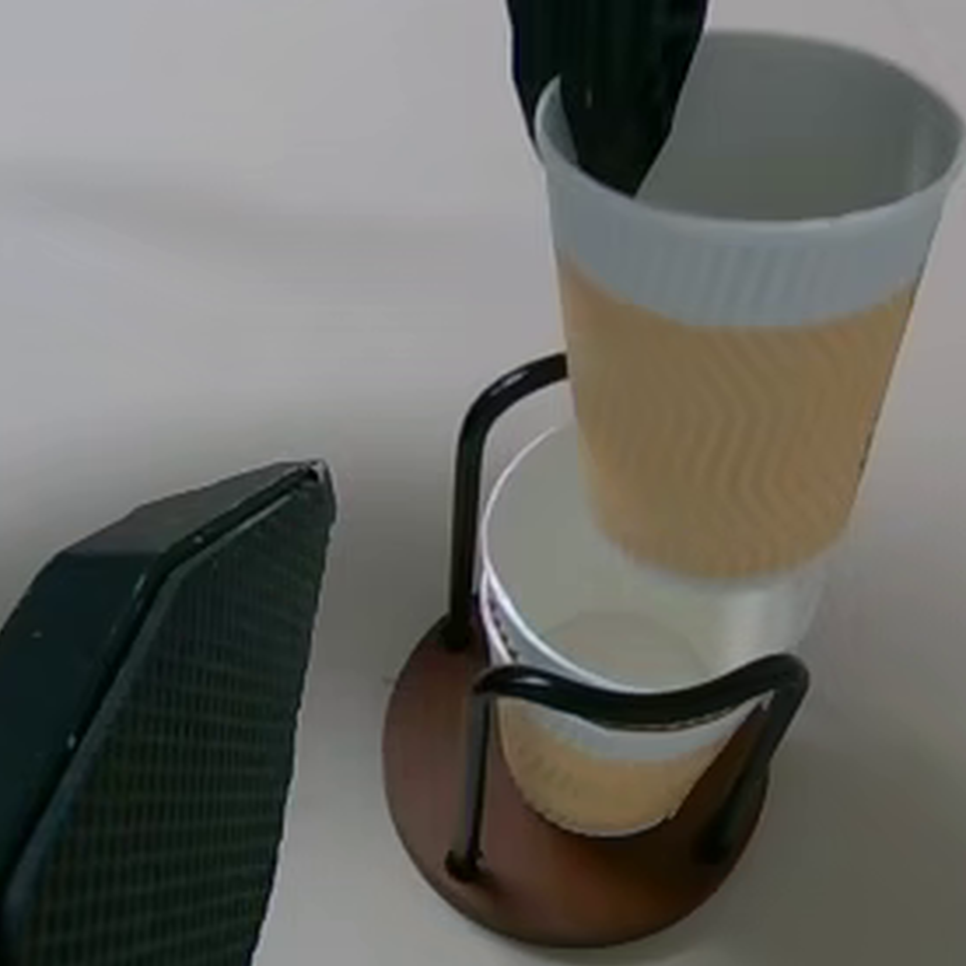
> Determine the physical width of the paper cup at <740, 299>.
5.9 centimetres
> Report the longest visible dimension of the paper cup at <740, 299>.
10.1 centimetres
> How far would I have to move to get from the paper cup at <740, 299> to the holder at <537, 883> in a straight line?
19.4 centimetres
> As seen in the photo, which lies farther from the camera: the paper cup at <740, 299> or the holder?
the holder
